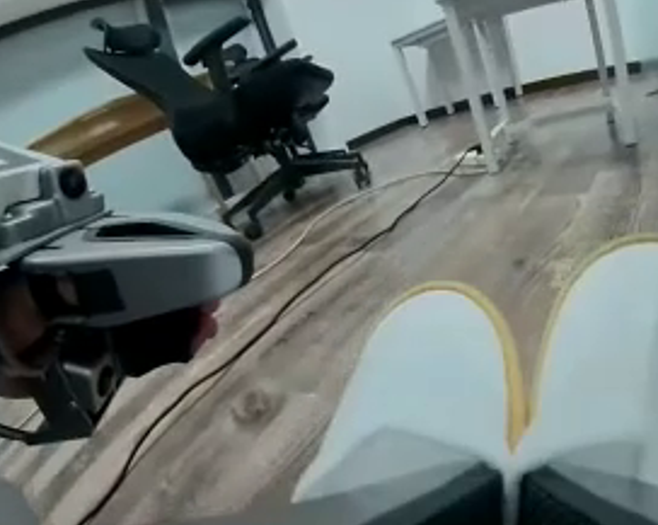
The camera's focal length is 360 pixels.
(1) What's the z-distance of the office chair at 252,110 from the camera (inches)?
Solution: ~49.9 inches
(2) What's the camera's distance to pixel 589,172 (inches)?
Solution: ~21.1 inches
(3) quick check: pixel 422,260 or pixel 293,105 closer to cam?
Solution: pixel 422,260
